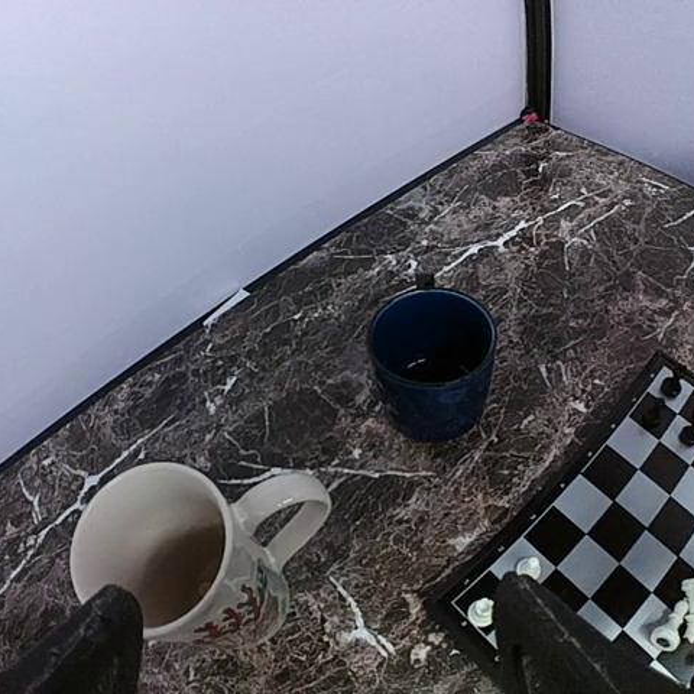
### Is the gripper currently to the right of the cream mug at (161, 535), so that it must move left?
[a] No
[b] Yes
b

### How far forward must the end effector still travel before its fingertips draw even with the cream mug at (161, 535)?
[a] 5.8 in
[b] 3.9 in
a

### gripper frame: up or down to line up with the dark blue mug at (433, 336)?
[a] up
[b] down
b

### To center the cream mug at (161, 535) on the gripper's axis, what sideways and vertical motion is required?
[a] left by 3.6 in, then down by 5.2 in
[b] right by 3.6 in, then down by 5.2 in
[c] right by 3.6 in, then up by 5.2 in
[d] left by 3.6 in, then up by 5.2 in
a

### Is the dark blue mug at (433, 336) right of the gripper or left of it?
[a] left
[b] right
b

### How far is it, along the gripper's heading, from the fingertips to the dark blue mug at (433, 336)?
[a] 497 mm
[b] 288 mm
b

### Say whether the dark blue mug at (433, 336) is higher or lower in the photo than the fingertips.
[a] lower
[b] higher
b

